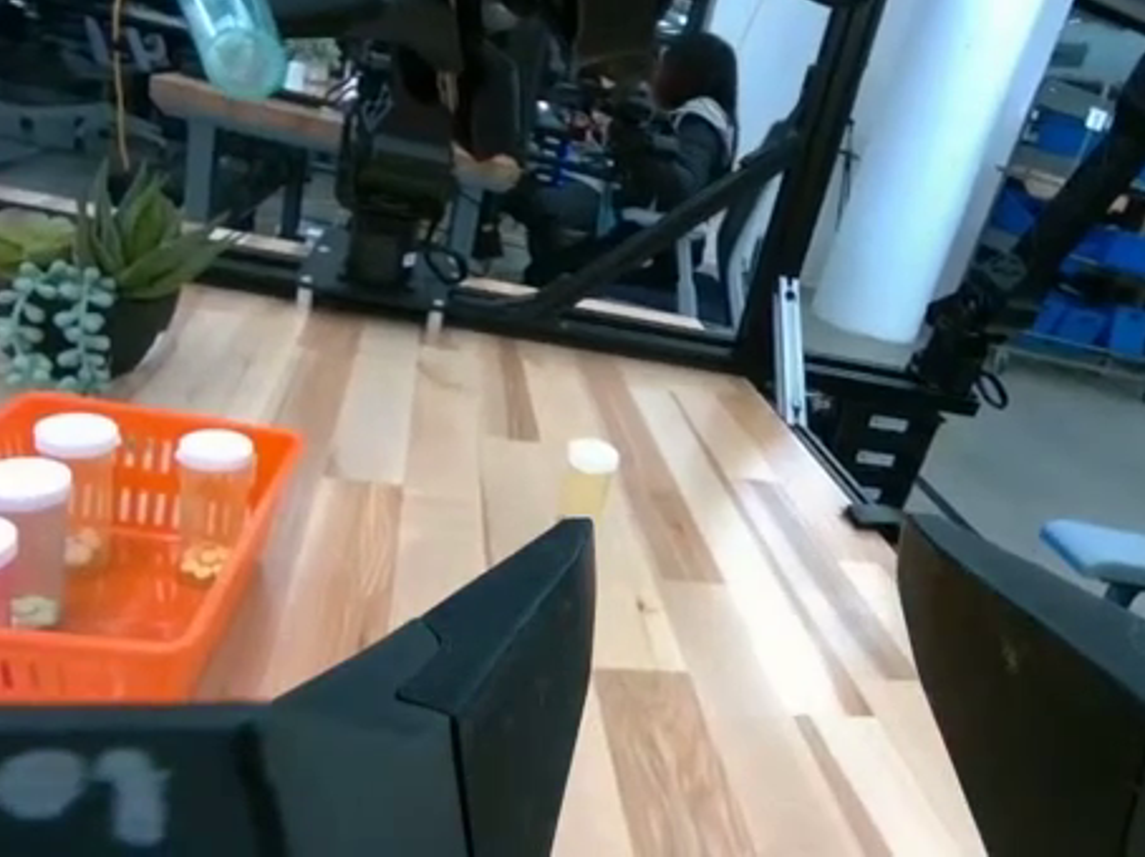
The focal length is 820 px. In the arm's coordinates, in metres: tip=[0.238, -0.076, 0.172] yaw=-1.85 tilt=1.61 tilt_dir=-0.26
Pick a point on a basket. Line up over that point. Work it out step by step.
Basket: at (84, 593)
Spot straight below the gripper: below the picture
Error right in the picture ~ -0.210 m
Error up in the picture ~ 0.183 m
Picture right, in the arm's axes = (cos(yaw), sin(yaw)) = (cos(-1.85), sin(-1.85)) = (-0.276, -0.961)
Picture up, in the arm's axes = (-sin(yaw), cos(yaw)) = (0.961, -0.276)
Move = error right * picture right + error up * picture up = -0.210 * (-0.276, -0.961) + 0.183 * (0.961, -0.276) = (0.234, 0.151) m
Target = tip + move = (0.238, -0.076) + (0.234, 0.151) = (0.472, 0.075) m
Length of the move = sqrt(0.234**2 + 0.151**2) = 0.278 m
Lined up before the move (within 0.02 m)? 0.278 >= 0.02, so no
